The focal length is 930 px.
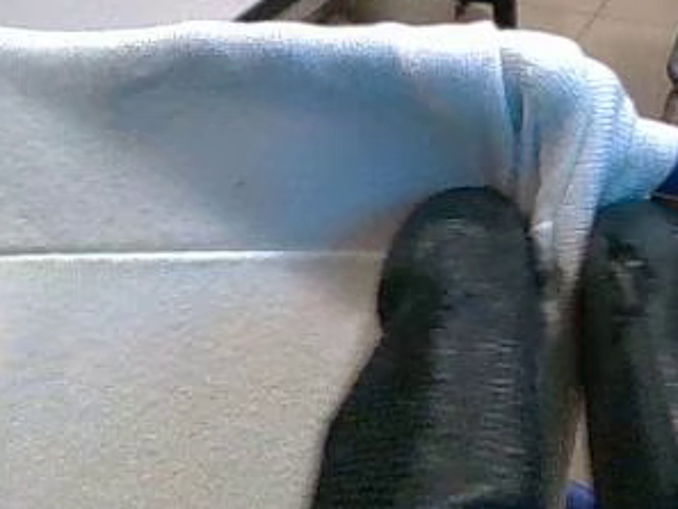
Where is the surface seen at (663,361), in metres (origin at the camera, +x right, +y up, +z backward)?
(0.023, -0.008, -0.064)

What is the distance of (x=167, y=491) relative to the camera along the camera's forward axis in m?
0.11

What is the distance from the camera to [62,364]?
0.12 meters

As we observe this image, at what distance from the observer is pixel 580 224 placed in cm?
8.4

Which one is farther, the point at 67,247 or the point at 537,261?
the point at 67,247

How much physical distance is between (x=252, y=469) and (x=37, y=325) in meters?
0.03

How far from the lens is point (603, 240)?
8.1 cm

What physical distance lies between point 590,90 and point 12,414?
0.08 meters

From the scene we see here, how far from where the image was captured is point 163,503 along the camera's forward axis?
0.11 m

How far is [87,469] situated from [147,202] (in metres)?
0.03

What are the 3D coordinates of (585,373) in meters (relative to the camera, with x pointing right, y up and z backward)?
(0.020, -0.010, -0.074)

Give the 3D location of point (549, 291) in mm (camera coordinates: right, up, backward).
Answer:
(19, -3, -81)

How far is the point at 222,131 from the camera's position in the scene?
0.343ft

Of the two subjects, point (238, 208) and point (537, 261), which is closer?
point (537, 261)

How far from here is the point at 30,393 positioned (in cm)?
11.8

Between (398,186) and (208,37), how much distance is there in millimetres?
27

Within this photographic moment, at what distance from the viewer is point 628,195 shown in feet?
0.28

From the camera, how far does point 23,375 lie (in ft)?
0.39

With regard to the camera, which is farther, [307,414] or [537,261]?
[307,414]

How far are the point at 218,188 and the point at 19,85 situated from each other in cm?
2.6
